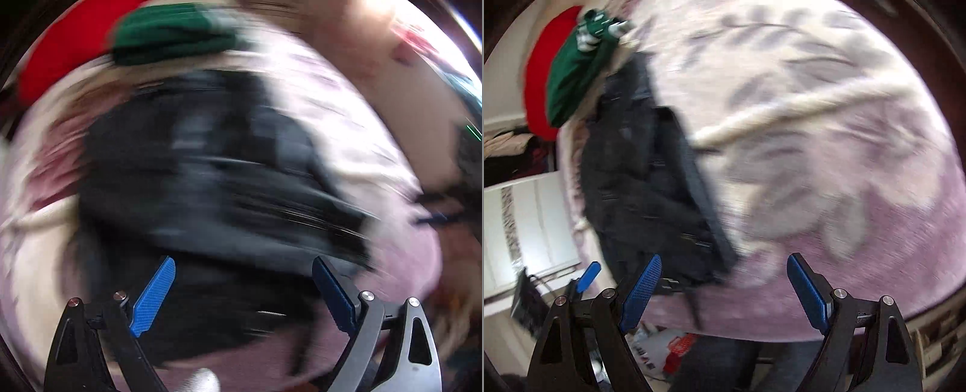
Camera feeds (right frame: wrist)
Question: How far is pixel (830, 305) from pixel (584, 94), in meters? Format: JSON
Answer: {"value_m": 0.724}

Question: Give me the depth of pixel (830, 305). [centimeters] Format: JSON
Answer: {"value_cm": 6.1}

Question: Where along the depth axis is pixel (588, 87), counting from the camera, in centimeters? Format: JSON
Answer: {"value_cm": 38.3}

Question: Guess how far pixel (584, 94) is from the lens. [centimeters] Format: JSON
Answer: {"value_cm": 40.2}

